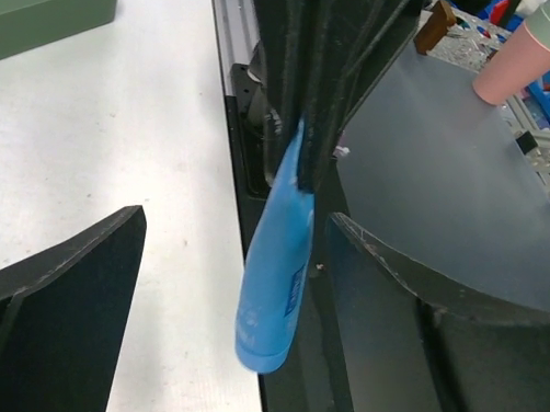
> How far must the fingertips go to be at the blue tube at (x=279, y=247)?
Approximately 2 centimetres.
